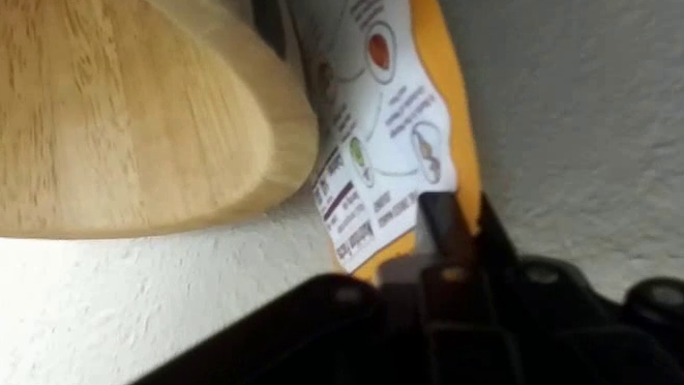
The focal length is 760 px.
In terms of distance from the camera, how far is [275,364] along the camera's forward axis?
0.10 meters

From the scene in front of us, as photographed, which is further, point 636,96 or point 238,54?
point 636,96

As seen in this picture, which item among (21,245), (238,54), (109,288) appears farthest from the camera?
(21,245)

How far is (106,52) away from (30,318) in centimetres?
17.7

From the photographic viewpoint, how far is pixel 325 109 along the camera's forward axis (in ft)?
0.67

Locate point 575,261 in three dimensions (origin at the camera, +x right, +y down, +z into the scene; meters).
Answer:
(0.071, 0.021, 0.234)

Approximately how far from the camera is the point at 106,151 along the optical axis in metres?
0.33

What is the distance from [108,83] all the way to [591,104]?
0.20 m

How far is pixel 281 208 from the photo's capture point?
1.041ft

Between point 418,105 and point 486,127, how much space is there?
9.2 cm

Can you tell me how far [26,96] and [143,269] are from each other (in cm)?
9.7

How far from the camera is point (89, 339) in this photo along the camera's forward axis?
380mm

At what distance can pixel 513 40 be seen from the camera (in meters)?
0.27

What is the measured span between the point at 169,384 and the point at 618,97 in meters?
0.18

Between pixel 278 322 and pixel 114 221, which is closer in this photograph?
pixel 278 322

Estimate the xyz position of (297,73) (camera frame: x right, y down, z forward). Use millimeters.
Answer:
(-10, -28, 176)

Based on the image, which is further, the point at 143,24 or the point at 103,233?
the point at 103,233

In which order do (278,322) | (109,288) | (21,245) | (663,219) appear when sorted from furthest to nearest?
1. (21,245)
2. (109,288)
3. (663,219)
4. (278,322)

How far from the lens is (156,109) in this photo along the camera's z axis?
12.15 inches

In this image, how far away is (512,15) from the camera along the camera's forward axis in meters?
0.27

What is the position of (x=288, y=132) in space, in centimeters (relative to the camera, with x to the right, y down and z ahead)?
(-1.5, -1.6, 20.6)

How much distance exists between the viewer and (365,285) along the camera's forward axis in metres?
0.12

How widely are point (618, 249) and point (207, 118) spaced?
0.15 m
